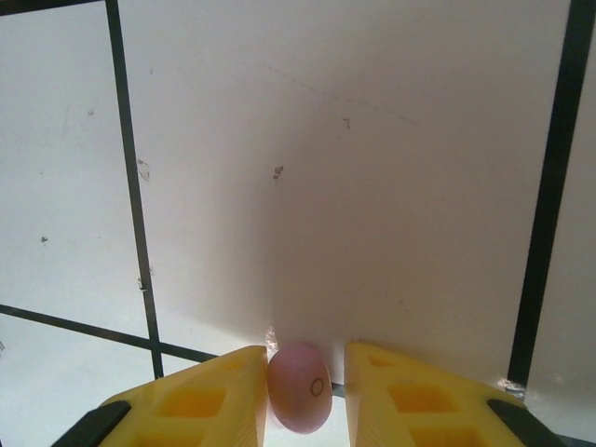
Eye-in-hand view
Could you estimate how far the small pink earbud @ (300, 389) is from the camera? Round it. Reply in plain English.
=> Measured from the camera, the small pink earbud @ (300, 389) is 3 inches away.
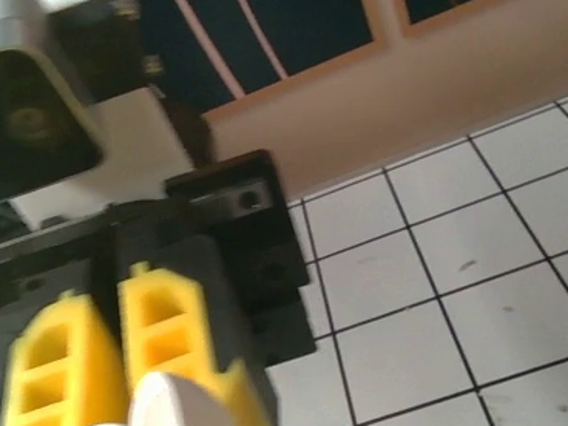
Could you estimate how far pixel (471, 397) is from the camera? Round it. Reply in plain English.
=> Measured from the camera, pixel (471, 397) is 18 inches away.
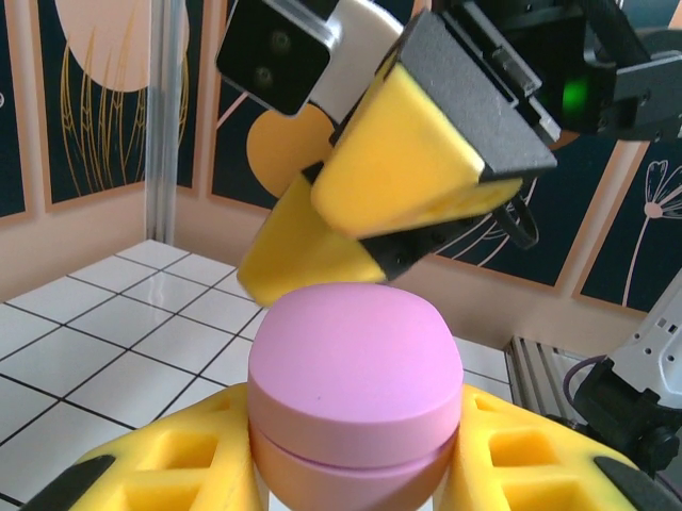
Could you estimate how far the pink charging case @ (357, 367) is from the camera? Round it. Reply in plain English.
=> Measured from the camera, the pink charging case @ (357, 367) is 3 inches away.
